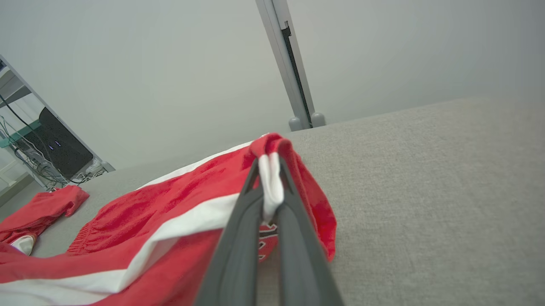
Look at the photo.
> Is pixel [403, 103] or pixel [437, 275] the nearer one?
Pixel [437, 275].
> Which is farther away in this picture, pixel [254, 59] or pixel [247, 212]?
Pixel [254, 59].
> how far between pixel [446, 145] and pixel [324, 151]
13.4 cm.
> i need the depth for pixel [446, 145]
21.8 cm.
> I'm wondering how far pixel [247, 212] is from pixel [403, 103].
61.4 cm.
> please estimate depth for pixel [324, 151]
28.2 cm.
